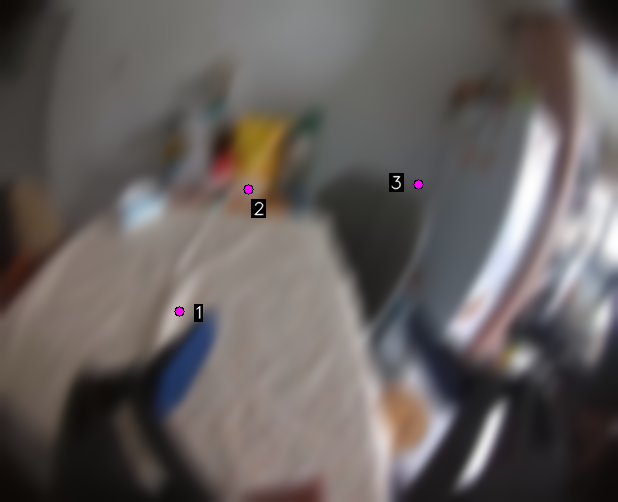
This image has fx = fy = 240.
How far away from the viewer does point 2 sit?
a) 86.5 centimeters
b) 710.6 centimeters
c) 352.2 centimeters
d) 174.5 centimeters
a

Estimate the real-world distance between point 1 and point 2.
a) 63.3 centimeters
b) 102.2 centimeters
a

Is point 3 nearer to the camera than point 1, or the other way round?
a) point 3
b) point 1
b

